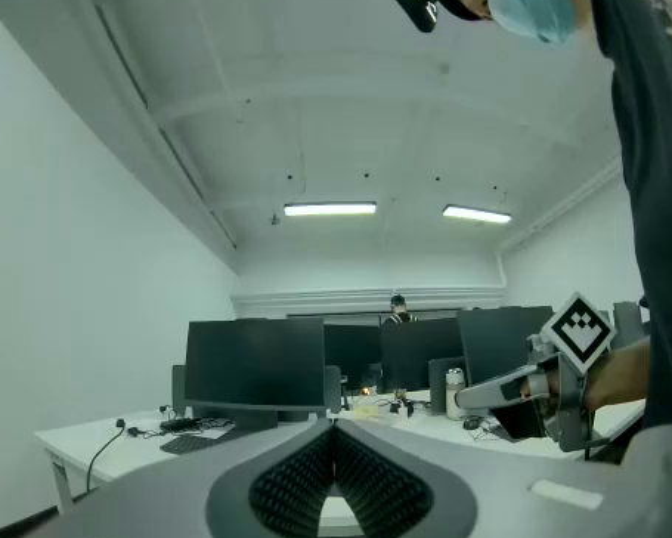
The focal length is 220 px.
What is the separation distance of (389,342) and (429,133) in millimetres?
2735

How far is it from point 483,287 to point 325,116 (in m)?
3.79

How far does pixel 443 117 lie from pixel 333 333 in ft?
9.38

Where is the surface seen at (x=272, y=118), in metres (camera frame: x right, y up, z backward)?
(-0.732, 1.816, -2.439)

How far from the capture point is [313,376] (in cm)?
67.9

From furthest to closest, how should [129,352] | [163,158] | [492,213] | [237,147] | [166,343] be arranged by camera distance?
[492,213], [237,147], [163,158], [166,343], [129,352]

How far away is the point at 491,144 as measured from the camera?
2596mm

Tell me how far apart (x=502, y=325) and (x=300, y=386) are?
806mm

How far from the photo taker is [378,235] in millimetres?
4348

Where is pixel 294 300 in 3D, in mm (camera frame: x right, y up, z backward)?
(-727, -549, -3829)

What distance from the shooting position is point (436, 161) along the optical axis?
297.9cm

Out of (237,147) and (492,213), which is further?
(492,213)

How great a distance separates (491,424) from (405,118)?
119.08 inches

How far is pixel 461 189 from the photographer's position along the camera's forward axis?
339.0cm

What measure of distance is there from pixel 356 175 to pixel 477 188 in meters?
2.00

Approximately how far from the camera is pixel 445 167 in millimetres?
3051

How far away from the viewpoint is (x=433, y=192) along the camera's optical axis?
3.48 m

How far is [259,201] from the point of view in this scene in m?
3.33

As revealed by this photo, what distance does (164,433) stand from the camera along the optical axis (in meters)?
0.53

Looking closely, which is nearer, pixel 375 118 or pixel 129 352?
pixel 129 352

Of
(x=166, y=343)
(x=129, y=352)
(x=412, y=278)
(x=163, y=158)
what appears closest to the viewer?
(x=129, y=352)

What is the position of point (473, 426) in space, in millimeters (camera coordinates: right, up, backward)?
(489, -526, -581)

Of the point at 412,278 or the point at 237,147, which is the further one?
the point at 412,278
